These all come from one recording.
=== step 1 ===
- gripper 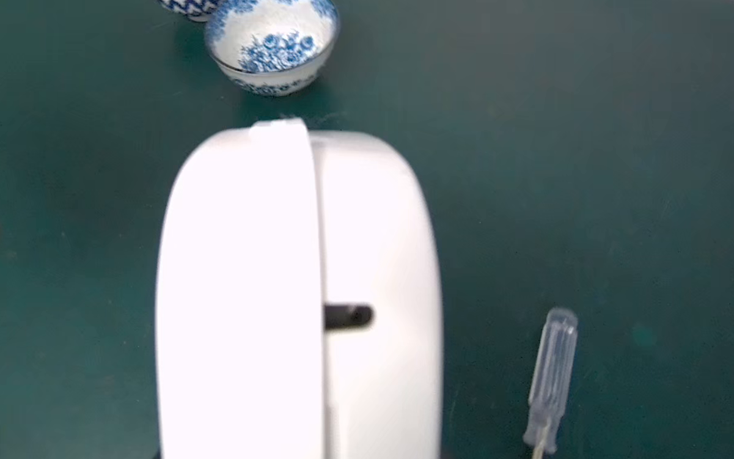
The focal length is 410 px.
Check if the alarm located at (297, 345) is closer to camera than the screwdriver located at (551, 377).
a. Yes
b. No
a
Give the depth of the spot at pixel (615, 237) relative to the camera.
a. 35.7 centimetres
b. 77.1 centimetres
a
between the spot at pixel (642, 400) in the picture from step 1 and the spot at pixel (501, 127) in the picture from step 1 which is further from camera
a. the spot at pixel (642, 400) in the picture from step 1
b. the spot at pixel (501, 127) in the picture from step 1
b
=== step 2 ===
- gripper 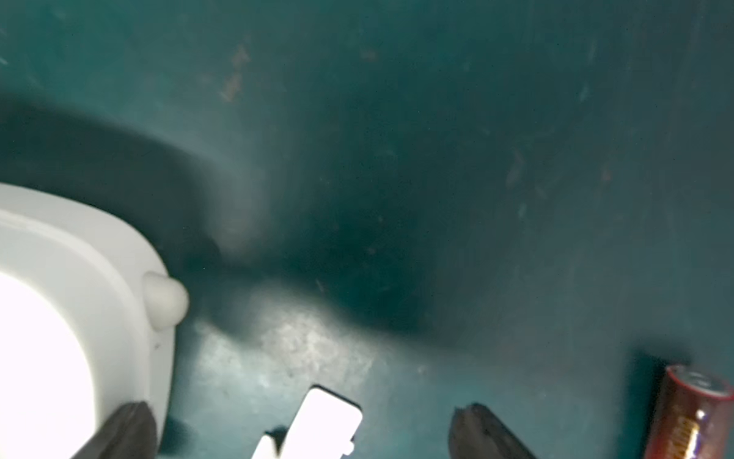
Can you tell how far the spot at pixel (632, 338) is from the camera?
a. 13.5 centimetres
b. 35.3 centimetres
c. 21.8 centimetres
a
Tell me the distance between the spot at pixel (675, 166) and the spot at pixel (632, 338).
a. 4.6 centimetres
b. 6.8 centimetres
a
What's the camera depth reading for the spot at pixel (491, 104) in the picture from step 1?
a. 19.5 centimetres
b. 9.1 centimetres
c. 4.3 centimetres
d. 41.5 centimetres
d
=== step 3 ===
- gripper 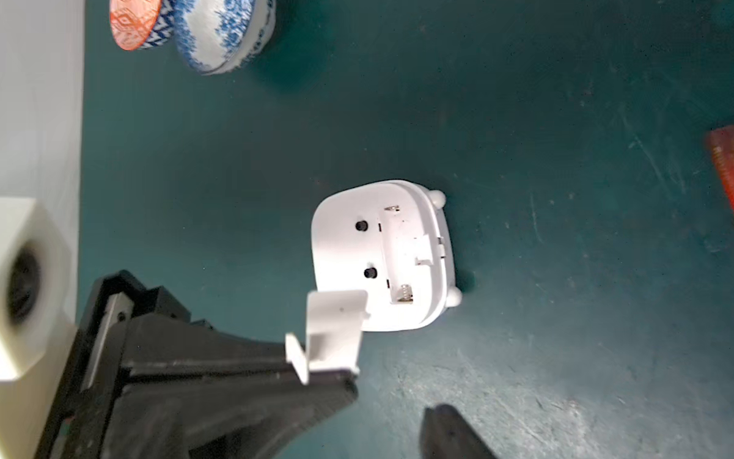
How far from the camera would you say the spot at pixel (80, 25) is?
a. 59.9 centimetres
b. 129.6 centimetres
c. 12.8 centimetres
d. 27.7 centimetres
a
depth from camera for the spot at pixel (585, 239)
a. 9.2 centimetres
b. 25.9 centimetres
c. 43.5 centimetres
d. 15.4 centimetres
b
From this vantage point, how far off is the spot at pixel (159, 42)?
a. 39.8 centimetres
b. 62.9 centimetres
a
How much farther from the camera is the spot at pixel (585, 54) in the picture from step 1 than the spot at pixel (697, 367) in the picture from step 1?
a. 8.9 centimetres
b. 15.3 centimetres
b
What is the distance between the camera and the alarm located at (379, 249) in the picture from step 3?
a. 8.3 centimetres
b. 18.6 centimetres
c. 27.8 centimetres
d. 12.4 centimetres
c
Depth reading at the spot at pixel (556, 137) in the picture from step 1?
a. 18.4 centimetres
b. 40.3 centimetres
b
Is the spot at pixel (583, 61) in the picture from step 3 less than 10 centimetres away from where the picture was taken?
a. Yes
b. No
b
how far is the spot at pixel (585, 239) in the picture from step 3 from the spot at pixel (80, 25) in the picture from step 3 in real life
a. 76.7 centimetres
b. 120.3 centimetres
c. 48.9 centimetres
a
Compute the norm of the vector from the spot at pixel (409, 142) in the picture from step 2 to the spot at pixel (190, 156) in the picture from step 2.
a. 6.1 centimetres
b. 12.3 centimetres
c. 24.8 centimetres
a
